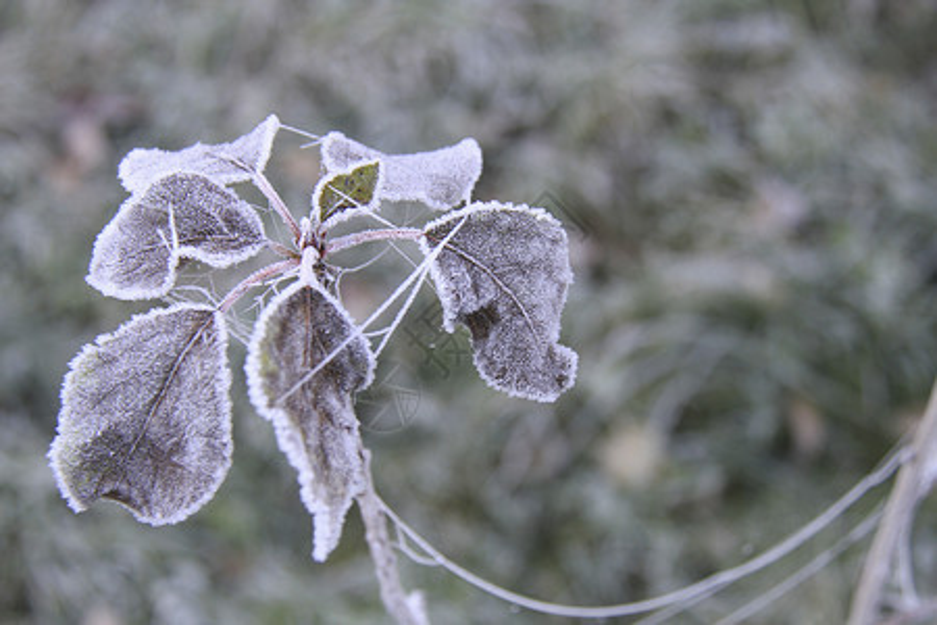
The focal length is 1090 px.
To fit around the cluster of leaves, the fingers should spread 10.2 centimeters.
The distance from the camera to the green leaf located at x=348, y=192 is 21.3 centimeters.
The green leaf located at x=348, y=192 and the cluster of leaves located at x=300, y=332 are 3.2 centimeters apart.
